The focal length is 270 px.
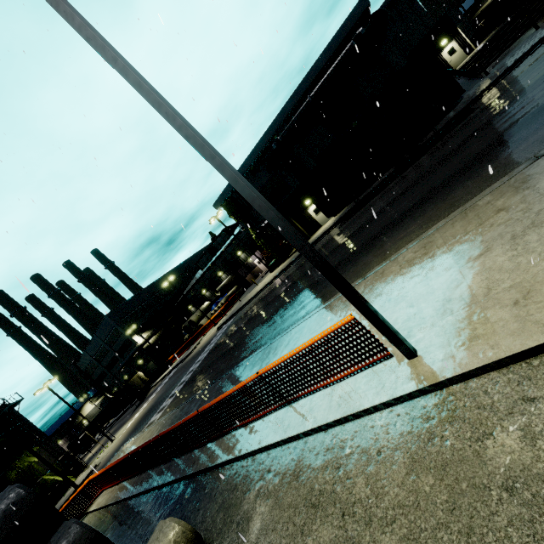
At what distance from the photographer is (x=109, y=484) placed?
14469 millimetres

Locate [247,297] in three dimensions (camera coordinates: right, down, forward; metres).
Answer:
(-3.05, 3.27, 34.28)

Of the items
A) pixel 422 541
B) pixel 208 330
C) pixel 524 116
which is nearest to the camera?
pixel 422 541

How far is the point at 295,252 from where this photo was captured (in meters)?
30.8

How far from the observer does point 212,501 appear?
20.9ft

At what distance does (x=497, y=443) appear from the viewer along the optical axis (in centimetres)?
294

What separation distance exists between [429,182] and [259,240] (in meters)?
21.8

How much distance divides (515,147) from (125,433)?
3777 cm

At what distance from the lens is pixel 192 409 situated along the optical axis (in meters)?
13.7

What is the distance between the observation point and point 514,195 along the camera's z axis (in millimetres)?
5898

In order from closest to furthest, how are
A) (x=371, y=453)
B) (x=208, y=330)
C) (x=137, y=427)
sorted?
(x=371, y=453), (x=137, y=427), (x=208, y=330)

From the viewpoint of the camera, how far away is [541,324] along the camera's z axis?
338 cm

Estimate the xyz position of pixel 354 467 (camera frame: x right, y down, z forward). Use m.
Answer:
(1.24, 2.94, 4.08)

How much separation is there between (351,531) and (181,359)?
41.8m

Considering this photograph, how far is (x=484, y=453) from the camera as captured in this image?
2.97m

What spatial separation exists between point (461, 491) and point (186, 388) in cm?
2142

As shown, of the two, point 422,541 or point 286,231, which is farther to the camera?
point 286,231

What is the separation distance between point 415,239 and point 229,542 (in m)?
8.41

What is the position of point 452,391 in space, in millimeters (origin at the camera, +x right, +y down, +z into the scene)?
(2517, 1664, 3791)

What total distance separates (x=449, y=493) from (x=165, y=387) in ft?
117

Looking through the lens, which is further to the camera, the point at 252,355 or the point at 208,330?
the point at 208,330

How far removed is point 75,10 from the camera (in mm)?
3984

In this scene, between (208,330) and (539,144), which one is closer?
(539,144)
